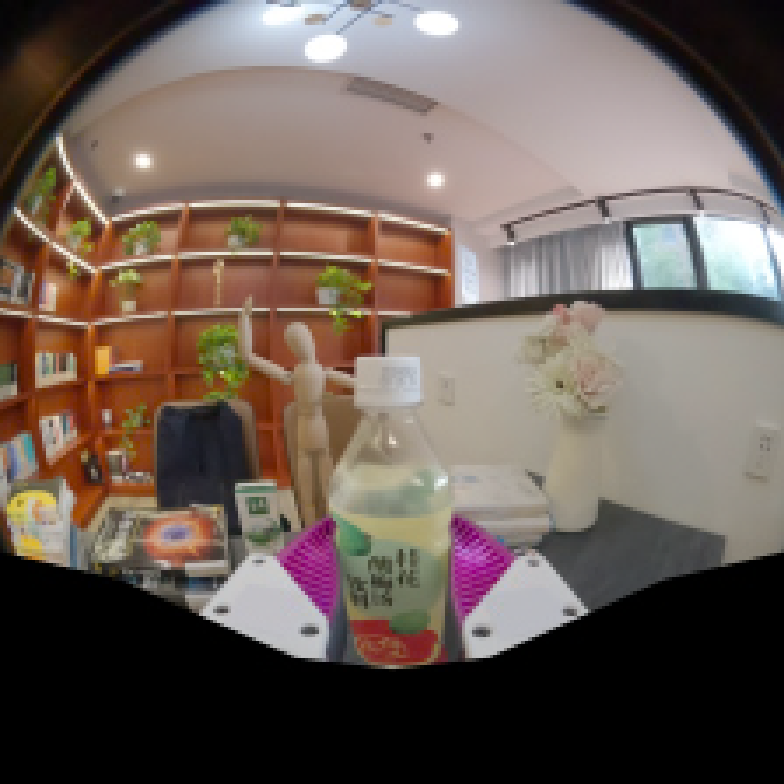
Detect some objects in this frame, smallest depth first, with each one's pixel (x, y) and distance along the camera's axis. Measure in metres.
green and white carton: [257, 509]; 0.325 m
wooden mannequin figure: [309, 376]; 0.333 m
stack of white books: [505, 502]; 0.406 m
white vase: [572, 484]; 0.413 m
office chair: [204, 449]; 0.802 m
office chair: [341, 418]; 1.023 m
green potted plant: [239, 232]; 1.818 m
white vase: [236, 243]; 1.829 m
green potted plant: [218, 344]; 1.850 m
white vase: [327, 295]; 2.177 m
green potted plant: [341, 292]; 2.219 m

